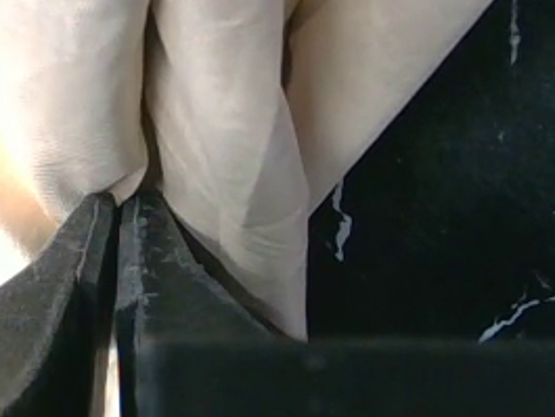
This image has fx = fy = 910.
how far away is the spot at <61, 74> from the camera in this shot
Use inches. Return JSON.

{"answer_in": 4.7}

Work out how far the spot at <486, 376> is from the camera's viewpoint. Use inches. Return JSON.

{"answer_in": 1.4}

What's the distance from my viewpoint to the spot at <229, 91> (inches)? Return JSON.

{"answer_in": 4.7}

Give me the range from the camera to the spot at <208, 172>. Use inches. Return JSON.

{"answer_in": 5.0}

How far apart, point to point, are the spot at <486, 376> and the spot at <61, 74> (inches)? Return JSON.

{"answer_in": 3.8}

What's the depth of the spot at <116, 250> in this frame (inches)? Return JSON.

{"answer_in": 4.9}

